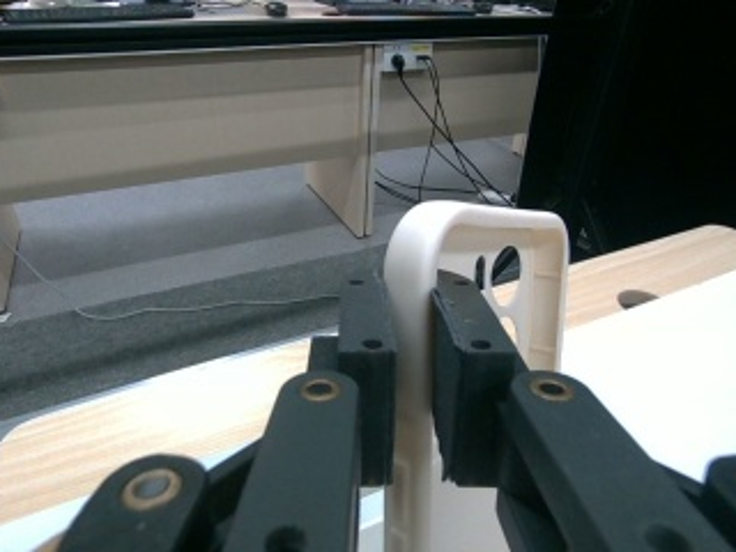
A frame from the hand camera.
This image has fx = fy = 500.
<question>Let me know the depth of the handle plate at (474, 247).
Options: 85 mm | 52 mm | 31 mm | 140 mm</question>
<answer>140 mm</answer>
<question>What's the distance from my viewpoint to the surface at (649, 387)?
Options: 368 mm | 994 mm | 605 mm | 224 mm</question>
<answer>368 mm</answer>
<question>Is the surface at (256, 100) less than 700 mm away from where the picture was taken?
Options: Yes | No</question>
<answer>No</answer>
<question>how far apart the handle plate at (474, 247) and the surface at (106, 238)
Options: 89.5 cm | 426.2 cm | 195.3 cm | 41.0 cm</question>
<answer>195.3 cm</answer>
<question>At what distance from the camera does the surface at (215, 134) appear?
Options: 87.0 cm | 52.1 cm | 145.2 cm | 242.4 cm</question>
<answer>145.2 cm</answer>
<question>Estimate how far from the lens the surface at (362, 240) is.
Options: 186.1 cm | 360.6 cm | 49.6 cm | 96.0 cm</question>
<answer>186.1 cm</answer>
